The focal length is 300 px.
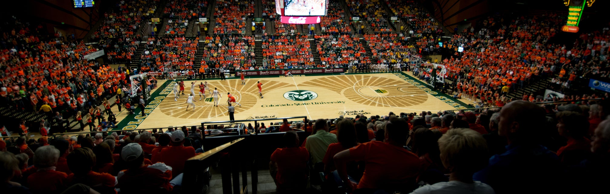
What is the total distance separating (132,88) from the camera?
18.4 meters

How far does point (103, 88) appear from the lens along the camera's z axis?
62.7 ft

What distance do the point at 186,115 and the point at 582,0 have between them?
979 inches

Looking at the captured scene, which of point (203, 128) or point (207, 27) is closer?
point (203, 128)

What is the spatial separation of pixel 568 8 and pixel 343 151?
35.1 meters

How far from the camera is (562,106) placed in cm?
799

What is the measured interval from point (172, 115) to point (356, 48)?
2114 cm

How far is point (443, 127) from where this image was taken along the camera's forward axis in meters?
6.13

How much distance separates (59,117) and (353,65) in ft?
73.3

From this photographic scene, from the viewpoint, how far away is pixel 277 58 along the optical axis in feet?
98.0

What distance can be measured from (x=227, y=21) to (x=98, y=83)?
712 inches

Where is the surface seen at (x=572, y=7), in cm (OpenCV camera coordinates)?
(1736, -583, 1953)

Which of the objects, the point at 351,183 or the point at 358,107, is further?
the point at 358,107

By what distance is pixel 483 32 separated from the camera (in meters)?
30.7

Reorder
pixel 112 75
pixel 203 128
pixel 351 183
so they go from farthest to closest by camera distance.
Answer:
pixel 112 75, pixel 203 128, pixel 351 183

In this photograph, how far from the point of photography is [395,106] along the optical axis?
61.3 ft

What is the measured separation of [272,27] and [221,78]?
1344cm

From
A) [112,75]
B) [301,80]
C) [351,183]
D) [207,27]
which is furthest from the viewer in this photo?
[207,27]

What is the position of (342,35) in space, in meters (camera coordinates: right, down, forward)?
(4.34, -7.00, 34.53)

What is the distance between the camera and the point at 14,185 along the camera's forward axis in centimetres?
262

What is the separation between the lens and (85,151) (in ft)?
10.5

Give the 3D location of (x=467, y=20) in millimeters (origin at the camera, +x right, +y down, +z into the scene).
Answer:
(19495, -9150, 36000)

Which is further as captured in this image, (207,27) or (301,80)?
(207,27)
